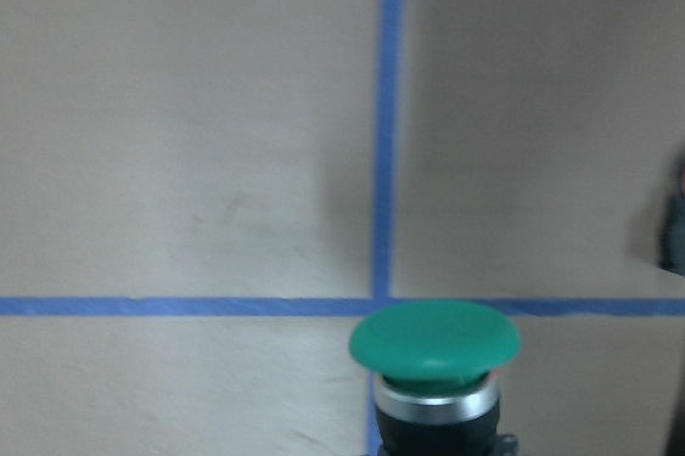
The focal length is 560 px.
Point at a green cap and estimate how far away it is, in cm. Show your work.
Position in the image: (431, 345)
Endpoints: (351, 353), (519, 340)
Apparent size = √((519 - 351)² + (353 - 340)²) = 169 px
Physical size ≈ 4.2 cm
Depth = focal length × physical size / apparent size = 560 × 4.2 / 169 = 13.9 cm
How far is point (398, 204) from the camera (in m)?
0.281
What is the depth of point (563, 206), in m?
0.283
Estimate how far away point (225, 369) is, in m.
0.305
